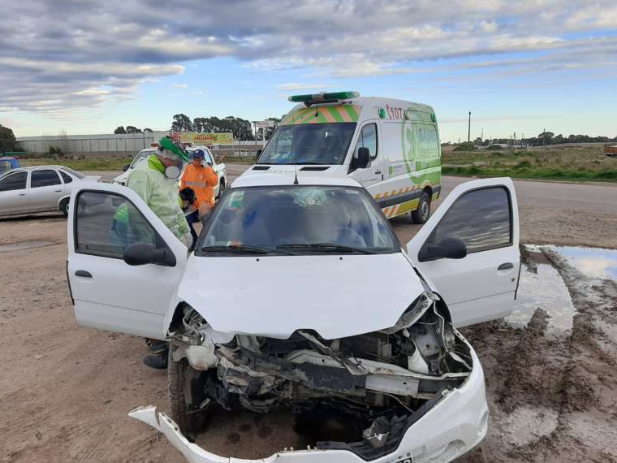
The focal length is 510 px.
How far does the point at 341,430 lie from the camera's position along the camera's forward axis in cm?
297

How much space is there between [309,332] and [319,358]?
16cm

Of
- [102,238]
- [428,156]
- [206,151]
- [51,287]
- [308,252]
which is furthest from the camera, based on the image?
[206,151]

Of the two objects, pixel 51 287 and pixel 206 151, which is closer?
pixel 51 287

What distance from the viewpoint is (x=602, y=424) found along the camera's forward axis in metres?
3.51

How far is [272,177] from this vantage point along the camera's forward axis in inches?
183

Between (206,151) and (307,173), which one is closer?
(307,173)

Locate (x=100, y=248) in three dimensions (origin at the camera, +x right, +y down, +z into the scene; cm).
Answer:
(-170, 14, 414)

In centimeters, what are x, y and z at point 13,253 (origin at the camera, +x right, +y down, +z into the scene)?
(-554, 42, 953)

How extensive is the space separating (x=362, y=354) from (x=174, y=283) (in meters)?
1.63

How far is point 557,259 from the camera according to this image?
8123mm

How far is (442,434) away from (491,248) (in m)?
2.09

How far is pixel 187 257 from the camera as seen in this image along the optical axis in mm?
3910

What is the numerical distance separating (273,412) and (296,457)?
120 centimetres

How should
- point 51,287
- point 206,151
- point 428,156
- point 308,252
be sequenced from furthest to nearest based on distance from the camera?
1. point 206,151
2. point 428,156
3. point 51,287
4. point 308,252

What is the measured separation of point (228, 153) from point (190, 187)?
53675 mm

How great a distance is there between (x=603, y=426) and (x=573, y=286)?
3569mm

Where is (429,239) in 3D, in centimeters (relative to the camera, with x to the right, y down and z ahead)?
(96, 6, 407)

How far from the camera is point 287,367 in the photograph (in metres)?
2.72

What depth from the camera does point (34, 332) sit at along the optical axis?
5346 millimetres

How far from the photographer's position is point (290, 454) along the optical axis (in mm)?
2356

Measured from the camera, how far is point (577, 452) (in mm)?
3204
